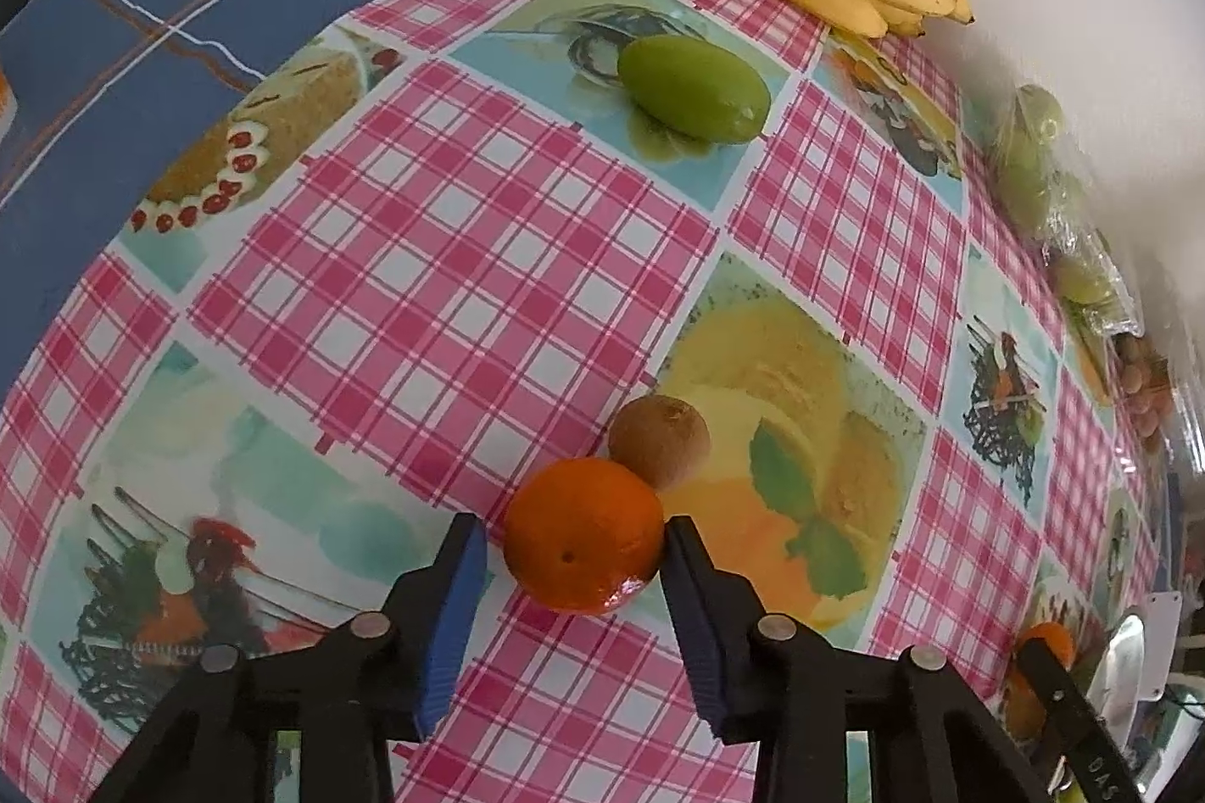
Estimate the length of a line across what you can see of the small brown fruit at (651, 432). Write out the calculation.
Real span ~ 2.4 cm
Endpoints: (619, 410), (697, 465)
Span in the image = sqrt((697 - 619)**2 + (465 - 410)**2) = 95 px
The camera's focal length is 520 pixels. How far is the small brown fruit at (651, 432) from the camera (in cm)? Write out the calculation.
Distance from the camera = focal length * real span / span in the image = 520 * 2.4 / 95 = 13.1 cm
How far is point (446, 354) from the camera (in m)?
0.137
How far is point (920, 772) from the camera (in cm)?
4.2
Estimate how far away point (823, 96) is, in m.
0.207
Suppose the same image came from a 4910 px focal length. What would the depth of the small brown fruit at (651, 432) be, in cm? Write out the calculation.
Distance from the camera = focal length * real span / span in the image = 4910 * 2.4 / 95 = 124.0 cm
